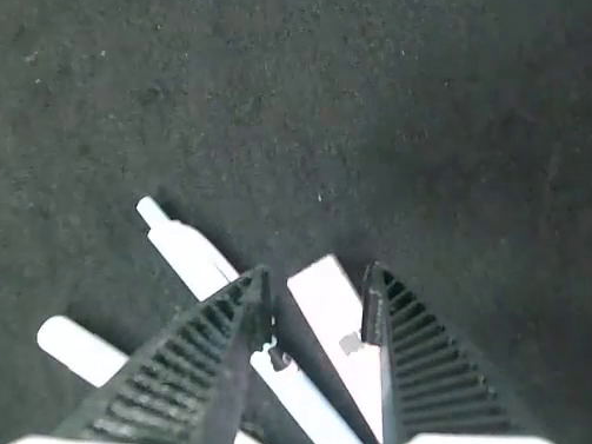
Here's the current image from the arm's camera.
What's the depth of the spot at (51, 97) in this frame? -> 193 millimetres
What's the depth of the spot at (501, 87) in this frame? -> 169 millimetres
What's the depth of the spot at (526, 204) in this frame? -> 169 millimetres
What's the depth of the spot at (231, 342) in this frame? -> 108 millimetres
